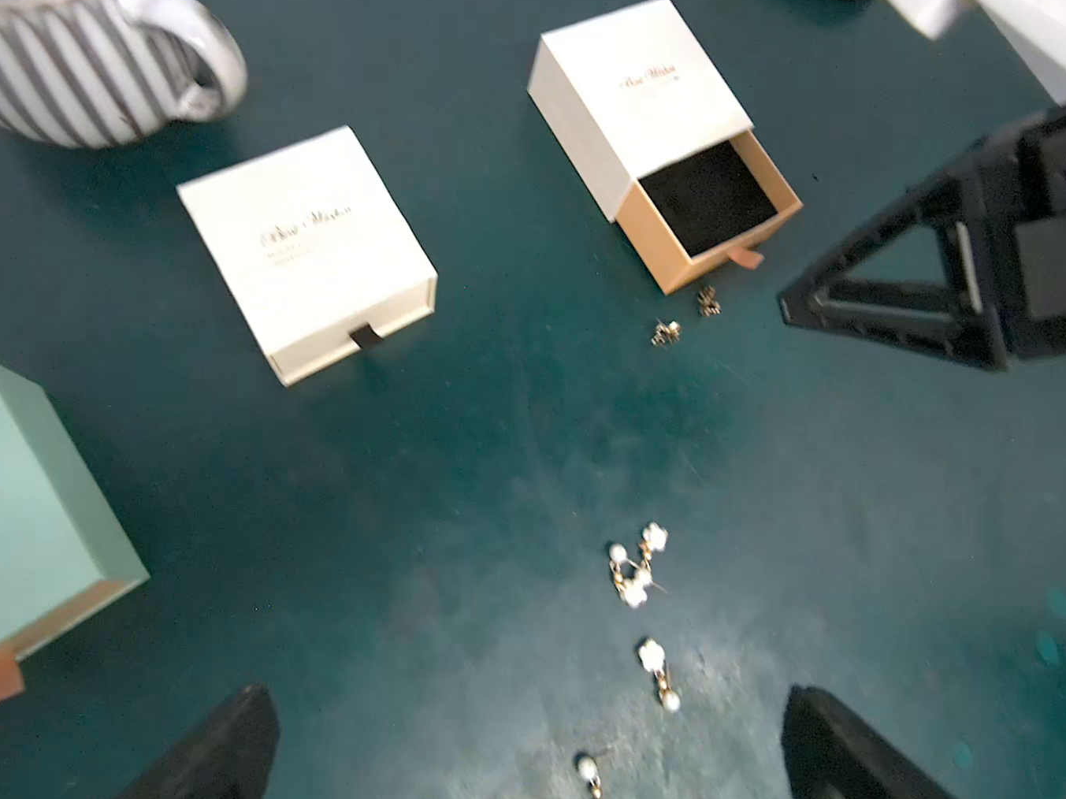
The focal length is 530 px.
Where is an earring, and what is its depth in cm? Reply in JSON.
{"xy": [652, 657], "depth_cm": 24.5}
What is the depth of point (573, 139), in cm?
29.6
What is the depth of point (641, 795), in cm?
23.1
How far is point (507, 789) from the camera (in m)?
0.22
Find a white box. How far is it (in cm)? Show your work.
Position in the image: (327, 269)
Endpoints: (266, 155), (358, 328)
Span in the image = √((358 − 266)² + (328 − 155)²) = 196 px
Physical span ≈ 8.1 cm
Distance from the camera = focal length × physical span ÷ span in the image = 530 × 8.1 ÷ 196 = 21.9 cm
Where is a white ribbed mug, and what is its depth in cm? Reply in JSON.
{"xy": [69, 46], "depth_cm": 19.1}
